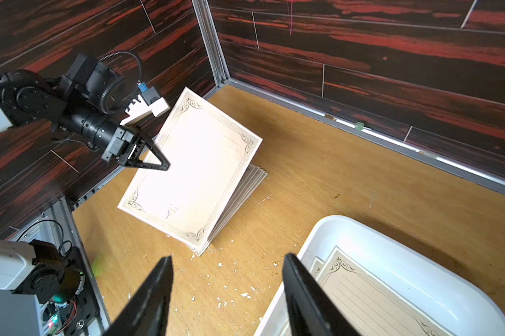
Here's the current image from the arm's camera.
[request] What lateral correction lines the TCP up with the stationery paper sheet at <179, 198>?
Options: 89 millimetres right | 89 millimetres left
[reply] 89 millimetres left
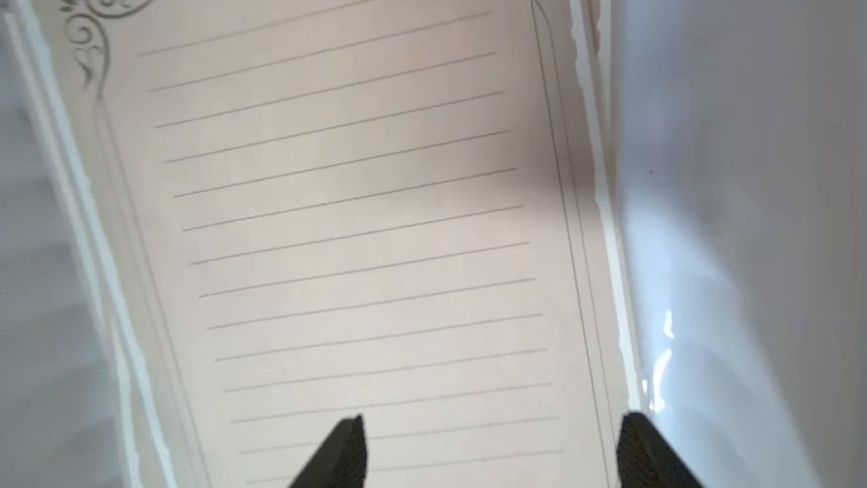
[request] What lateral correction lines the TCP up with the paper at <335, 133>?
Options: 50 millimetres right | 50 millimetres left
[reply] 50 millimetres left
